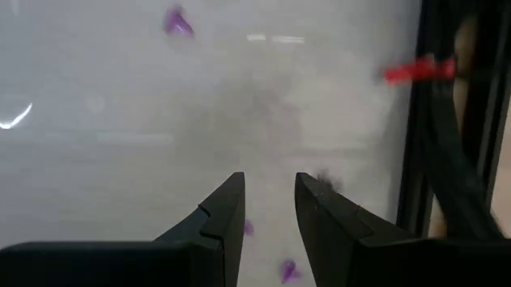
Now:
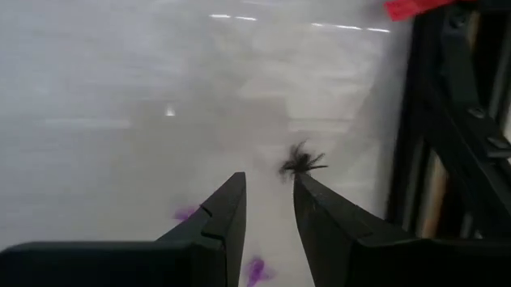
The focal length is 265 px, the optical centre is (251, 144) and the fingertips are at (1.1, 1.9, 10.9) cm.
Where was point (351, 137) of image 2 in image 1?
[363, 166]
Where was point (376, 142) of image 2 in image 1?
[385, 171]
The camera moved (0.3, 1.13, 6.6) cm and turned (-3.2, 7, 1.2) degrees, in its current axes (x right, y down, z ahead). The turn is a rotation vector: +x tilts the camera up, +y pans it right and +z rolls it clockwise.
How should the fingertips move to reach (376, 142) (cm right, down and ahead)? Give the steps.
In image 1: (385, 171)
Lens distortion: small
Without the rotation = (385, 171) rotated by (3.2, -7, -1.2) degrees = (346, 153)
Parallax in x = 346 − 376 = -30 px
Pixels from centre = 346 − 251 = 95 px
Depth = (focal length × move right − pixels from centre × move ahead) ÷ parallax = (265 × 0.3 − 95 × 6.6) ÷ (-30) = (79.5 − 627) ÷ (-30) = -547.5 ÷ (-30) = 18.2 cm
Right of the camera = (x − centre x) × depth ÷ focal length = (376 − 251) × 18.2 ÷ 265 = 8.6 cm
Down from the camera = (y − centre y) × depth ÷ focal length = (142 − 144) × 18.2 ÷ 265 = -0.1 cm
From the fingertips = (right, down, depth) − fingertips = (8.6, -0.1, 18.2) − (1.1, 1.9, 10.9) = (7.5, -2.0, 7.3) cm
Between the fingers? no
